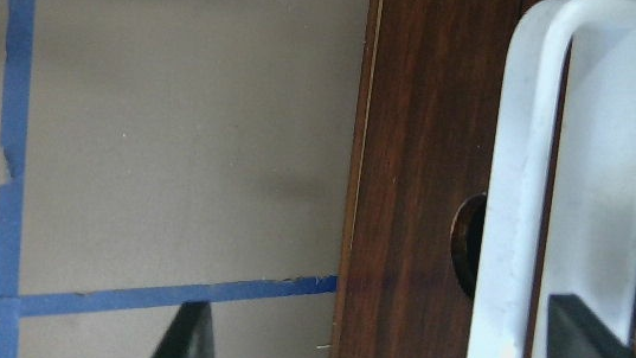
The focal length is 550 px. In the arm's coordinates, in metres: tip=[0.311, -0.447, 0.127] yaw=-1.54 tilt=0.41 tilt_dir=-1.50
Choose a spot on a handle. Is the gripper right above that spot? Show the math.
Handle: pixel (618, 21)
Going straight down, the gripper lands at: (257, 204)
Offset right in the image ≈ 0.054 m
Offset up in the image ≈ 0.080 m
Image right, in the arm's axes = (cos(yaw), sin(yaw)) = (cos(-1.54), sin(-1.54)) = (0.031, -1.000)
Image up, in the arm's axes = (-sin(yaw), cos(yaw)) = (1.000, 0.031)
Move = offset right × image right + offset up × image up = 0.054 × (0.031, -1.000) + 0.080 × (1.000, 0.031) = (0.082, -0.052) m
Goal = tip + move = (0.311, -0.447) + (0.082, -0.052) = (0.393, -0.499) m
Distance to move = √(0.082² + (-0.052)²) = 0.097 m
Lined up (within 0.02 m)? 0.097 ≥ 0.02, so no
